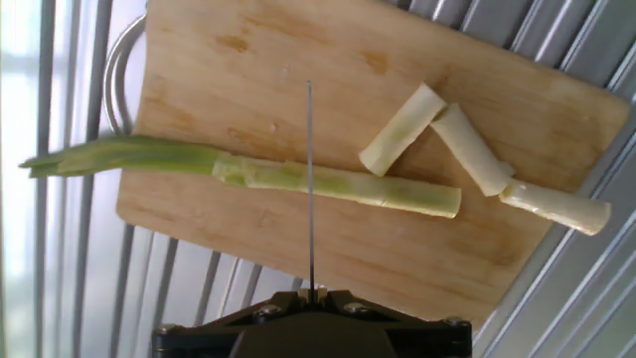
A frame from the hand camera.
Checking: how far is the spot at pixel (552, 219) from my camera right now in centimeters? 33.3 centimetres, roughly.
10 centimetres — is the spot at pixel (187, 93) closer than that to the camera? No
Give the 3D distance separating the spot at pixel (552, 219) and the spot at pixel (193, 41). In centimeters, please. About 28.6 centimetres.
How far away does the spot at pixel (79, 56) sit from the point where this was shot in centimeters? It's about 32.5 centimetres away.
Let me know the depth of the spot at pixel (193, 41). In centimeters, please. Roughly 30.3 centimetres.
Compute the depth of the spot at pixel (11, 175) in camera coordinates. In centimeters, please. The camera is 37.2 centimetres from the spot at pixel (11, 175).
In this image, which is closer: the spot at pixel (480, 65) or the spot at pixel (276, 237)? It looks like the spot at pixel (480, 65) is nearer.
